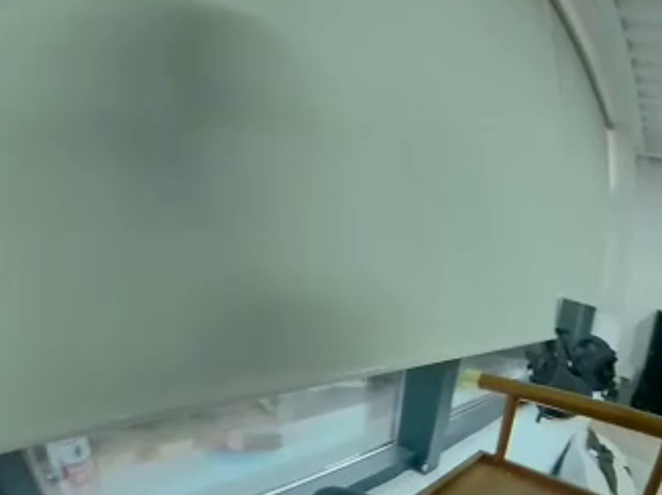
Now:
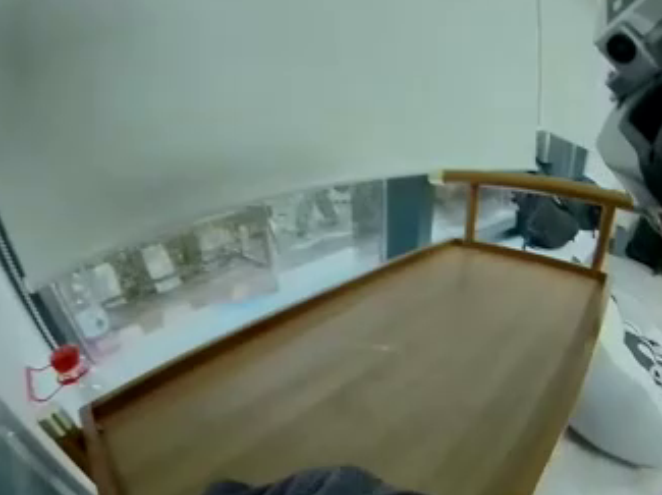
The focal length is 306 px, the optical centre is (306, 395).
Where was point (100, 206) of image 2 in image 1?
[70, 382]
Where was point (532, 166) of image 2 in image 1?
[552, 335]
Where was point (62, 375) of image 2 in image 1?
out of view
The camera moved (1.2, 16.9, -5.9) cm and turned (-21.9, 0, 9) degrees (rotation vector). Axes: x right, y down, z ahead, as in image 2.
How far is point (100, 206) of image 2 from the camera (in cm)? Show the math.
Match in image 1: (70, 382)
Lens distortion: too large to triangulate
Estimated depth ≈ 32.0 cm
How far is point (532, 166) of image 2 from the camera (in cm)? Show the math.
Match in image 1: (552, 335)
Lens distortion: too large to triangulate
Estimated depth ≈ 95.5 cm
